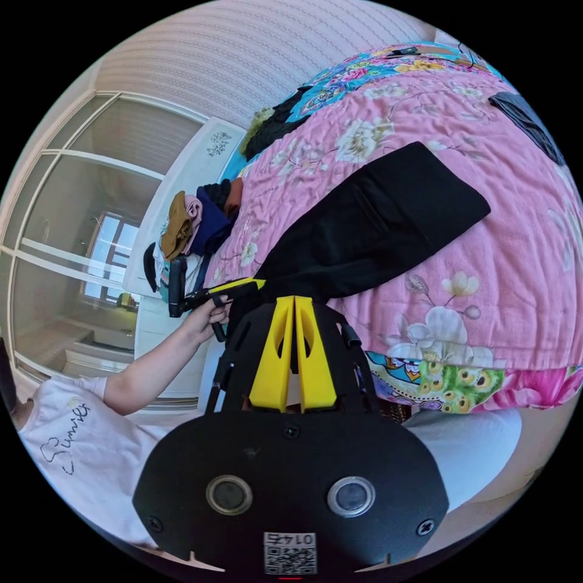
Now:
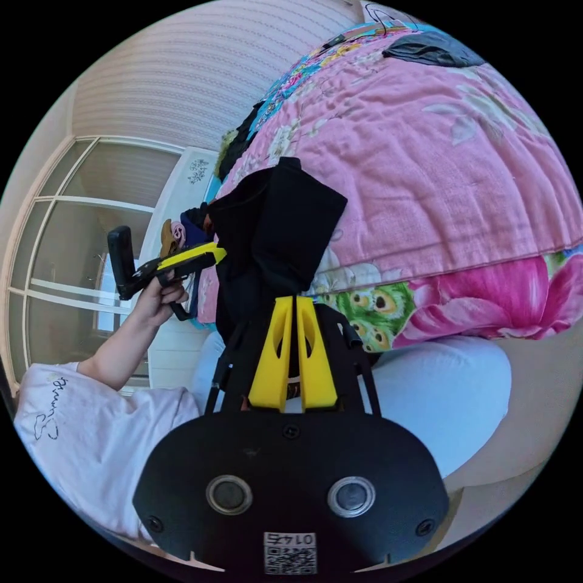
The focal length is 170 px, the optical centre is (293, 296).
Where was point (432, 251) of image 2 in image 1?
[528, 352]
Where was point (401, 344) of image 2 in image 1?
[478, 411]
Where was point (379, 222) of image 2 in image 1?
[510, 317]
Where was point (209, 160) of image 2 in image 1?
[233, 135]
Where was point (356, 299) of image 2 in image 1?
[465, 375]
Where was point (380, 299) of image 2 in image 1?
[482, 379]
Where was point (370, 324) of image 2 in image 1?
[463, 395]
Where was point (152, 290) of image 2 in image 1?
moved
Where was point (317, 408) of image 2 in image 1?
on the gripper
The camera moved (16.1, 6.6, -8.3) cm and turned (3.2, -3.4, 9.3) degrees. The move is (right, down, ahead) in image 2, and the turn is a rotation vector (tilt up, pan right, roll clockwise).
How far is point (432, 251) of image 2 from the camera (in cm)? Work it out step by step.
In image 1: (528, 352)
Lens distortion: too large to triangulate
Depth ≈ 12.5 cm
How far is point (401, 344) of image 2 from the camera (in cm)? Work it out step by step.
In image 1: (478, 411)
Lens distortion: too large to triangulate
Depth ≈ 16.7 cm
